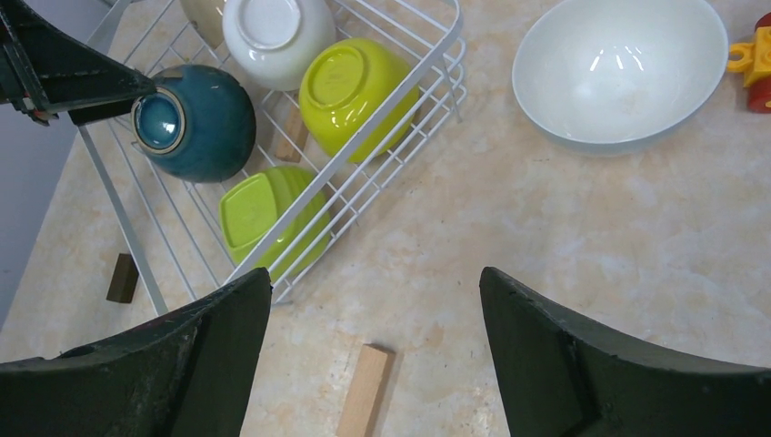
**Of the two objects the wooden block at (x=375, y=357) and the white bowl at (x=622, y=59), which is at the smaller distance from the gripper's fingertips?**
The wooden block

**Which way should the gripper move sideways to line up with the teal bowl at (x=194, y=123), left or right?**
Left

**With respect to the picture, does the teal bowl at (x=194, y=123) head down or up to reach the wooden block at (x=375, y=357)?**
Down

